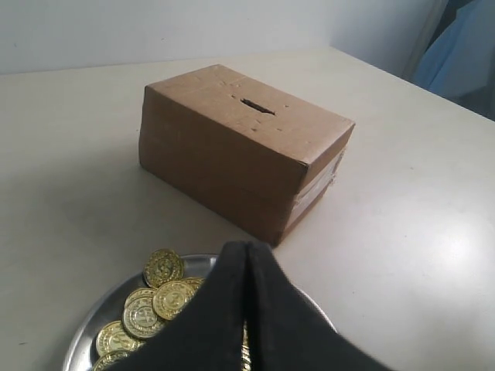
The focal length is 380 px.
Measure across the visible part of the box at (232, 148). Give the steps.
True size ≈ 16.5 cm
Endpoints: (208, 207), (261, 82)
Size in pixels = √((261 - 208)² + (207 - 82)²) = 136 px
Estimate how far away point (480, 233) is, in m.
0.48
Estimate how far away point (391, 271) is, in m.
0.39
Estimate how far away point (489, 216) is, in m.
0.51
